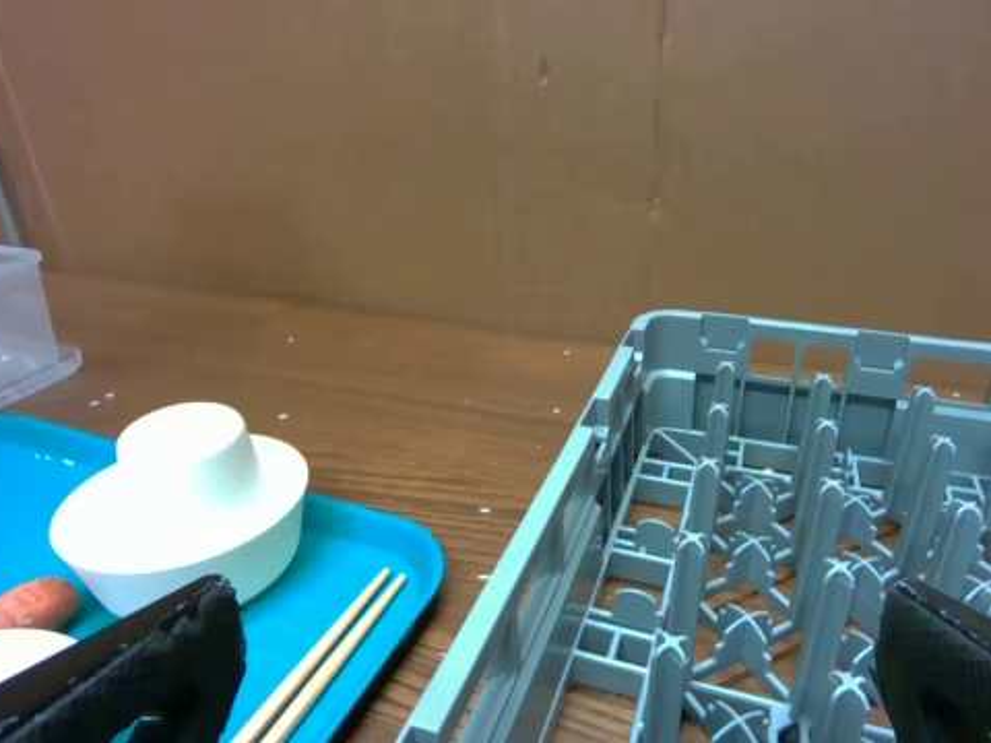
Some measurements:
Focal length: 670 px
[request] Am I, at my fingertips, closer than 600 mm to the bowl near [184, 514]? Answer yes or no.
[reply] yes
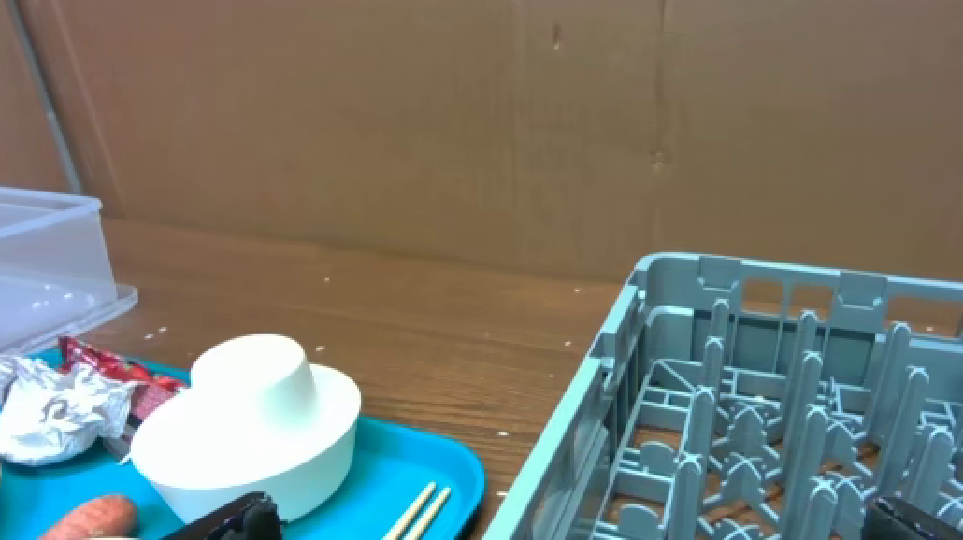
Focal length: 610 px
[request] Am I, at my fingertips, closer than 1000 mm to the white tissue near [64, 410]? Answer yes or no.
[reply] yes
